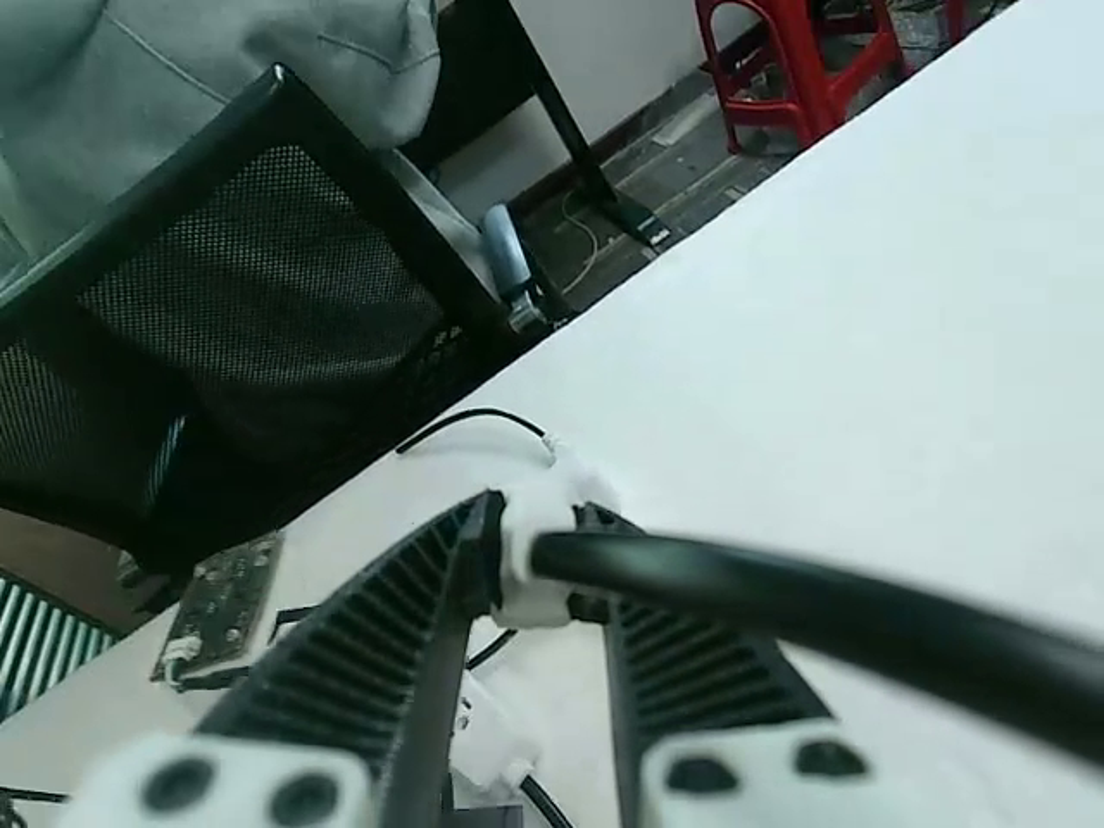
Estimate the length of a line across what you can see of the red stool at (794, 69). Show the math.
Actual size ~ 43.5 cm
Edge pixels: (713, 77), (902, 59)
Size in the image = sqrt((902 - 713)**2 + (77 - 59)**2) = 190 px
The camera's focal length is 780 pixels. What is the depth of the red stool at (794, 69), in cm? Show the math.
Depth = focal length * actual size / size in the image = 780 * 43.5 / 190 = 178.6 cm
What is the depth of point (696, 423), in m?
0.380
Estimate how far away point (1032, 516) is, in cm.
27.2
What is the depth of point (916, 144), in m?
0.446
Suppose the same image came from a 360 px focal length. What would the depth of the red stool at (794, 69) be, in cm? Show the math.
Depth = focal length * actual size / size in the image = 360 * 43.5 / 190 = 82.4 cm
